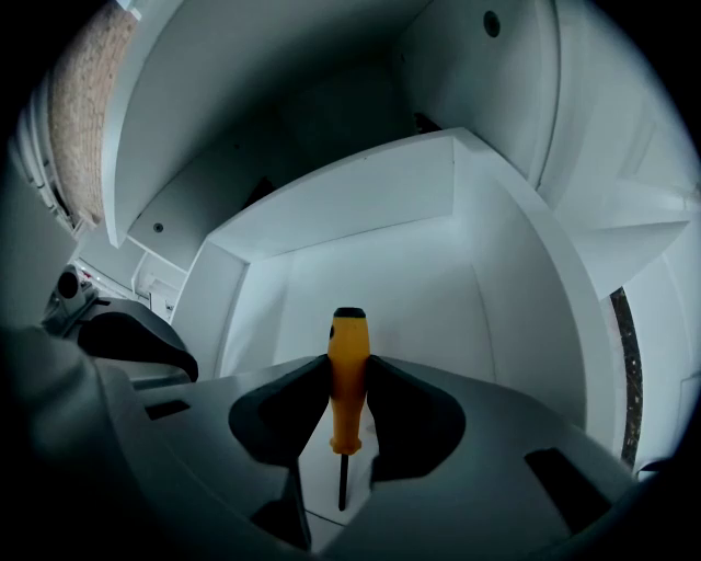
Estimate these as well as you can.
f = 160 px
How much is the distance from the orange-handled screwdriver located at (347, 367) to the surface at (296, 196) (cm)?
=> 14.9
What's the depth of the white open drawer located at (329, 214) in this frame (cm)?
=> 16.0
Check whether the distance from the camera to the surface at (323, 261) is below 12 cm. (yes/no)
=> No
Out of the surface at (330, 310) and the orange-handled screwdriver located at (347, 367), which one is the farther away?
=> surface at (330, 310)
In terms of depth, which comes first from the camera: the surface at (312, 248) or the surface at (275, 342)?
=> surface at (275, 342)
